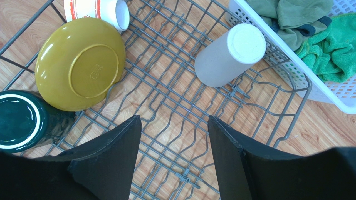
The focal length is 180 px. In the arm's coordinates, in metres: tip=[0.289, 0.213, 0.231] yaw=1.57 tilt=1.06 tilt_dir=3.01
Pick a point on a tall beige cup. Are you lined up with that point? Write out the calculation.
Tall beige cup: pixel (230, 54)
Where the gripper would land if lowered straight down: (152, 125)
Error right in the image: about 0.094 m
Error up in the image: about 0.095 m
Image right, in the arm's axes = (cos(yaw), sin(yaw)) = (cos(1.57), sin(1.57)) = (0.001, 1.000)
Image up, in the arm's axes = (-sin(yaw), cos(yaw)) = (-1.000, 0.001)
Move = error right * image right + error up * image up = 0.094 * (0.001, 1.000) + 0.095 * (-1.000, 0.001) = (-0.095, 0.094) m
Target = tip + move = (0.289, 0.213) + (-0.095, 0.094) = (0.194, 0.307) m
Length of the move = sqrt((-0.095)^2 + 0.094^2) = 0.134 m
Lined up (within 0.02 m)? 0.134 >= 0.02, so no
